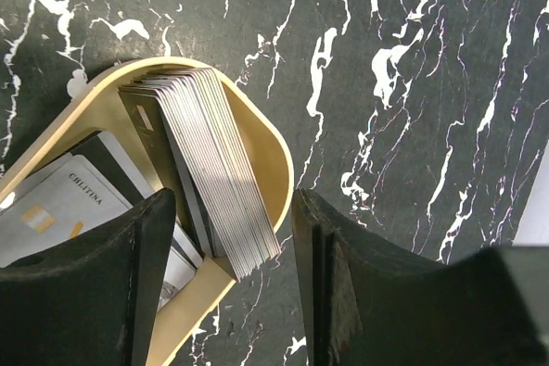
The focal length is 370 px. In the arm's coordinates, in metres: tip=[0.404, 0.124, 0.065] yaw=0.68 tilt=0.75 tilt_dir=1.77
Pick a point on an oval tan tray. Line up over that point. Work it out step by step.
Oval tan tray: at (98, 108)
Spot straight below the gripper: (233, 194)
Gap right in the image ~ -0.046 m
Gap up in the image ~ 0.032 m
Image right, in the arm's axes = (cos(yaw), sin(yaw)) = (cos(0.68), sin(0.68)) = (0.778, 0.629)
Image up, in the arm's axes = (-sin(yaw), cos(yaw)) = (-0.629, 0.778)
Move = gap right * image right + gap up * image up = -0.046 * (0.778, 0.629) + 0.032 * (-0.629, 0.778) = (-0.056, -0.004) m
New position = tip + move = (0.404, 0.124) + (-0.056, -0.004) = (0.348, 0.120) m
Length of the move = sqrt((-0.056)**2 + (-0.004)**2) = 0.056 m
Lined up before moving (within 0.02 m)? 0.056 >= 0.02, so no
